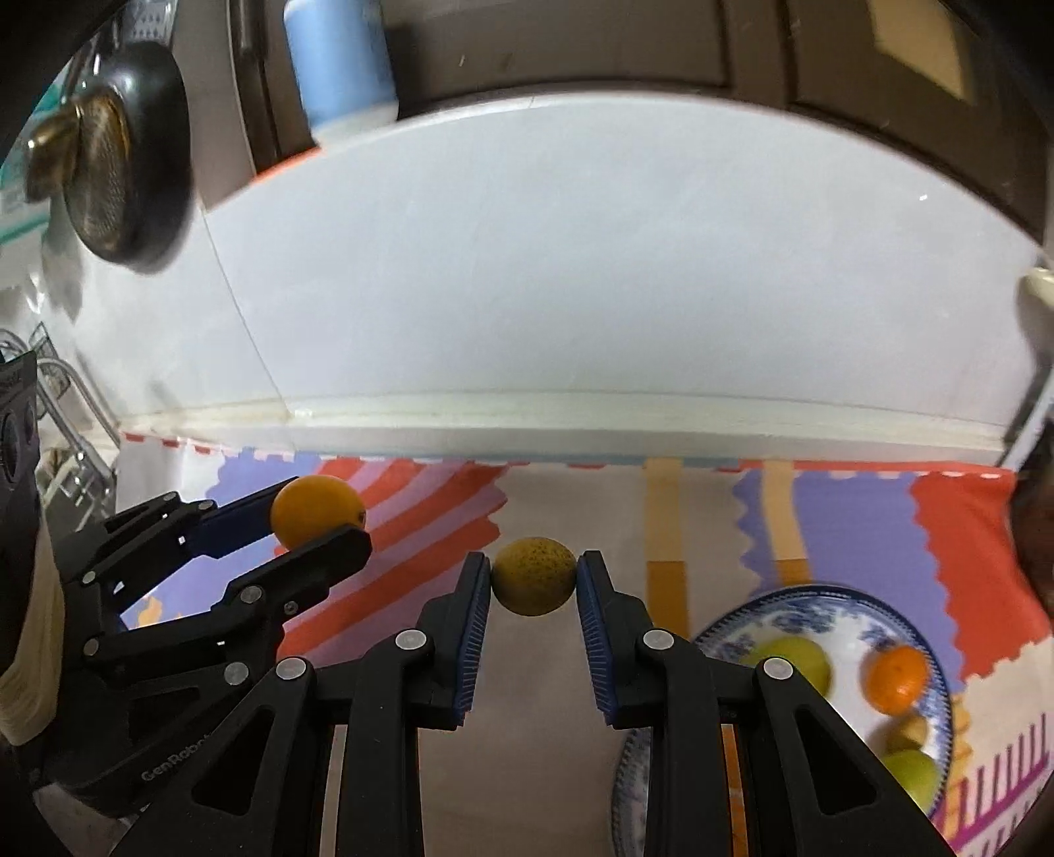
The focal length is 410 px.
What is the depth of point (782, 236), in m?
0.166
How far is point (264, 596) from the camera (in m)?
0.089
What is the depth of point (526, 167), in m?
0.168
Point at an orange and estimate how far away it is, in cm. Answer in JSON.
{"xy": [316, 504], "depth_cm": 12.0}
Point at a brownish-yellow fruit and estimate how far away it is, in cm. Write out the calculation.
Location: (532, 572)
Edges: (533, 537), (533, 615)
Span in pixels = 615 - 537 = 78 px
Actual span ≈ 2.4 cm
Depth = focal length × actual span / span in pixels = 410 × 2.4 / 78 = 12.6 cm
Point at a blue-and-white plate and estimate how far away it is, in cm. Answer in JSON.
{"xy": [850, 623], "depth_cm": 17.1}
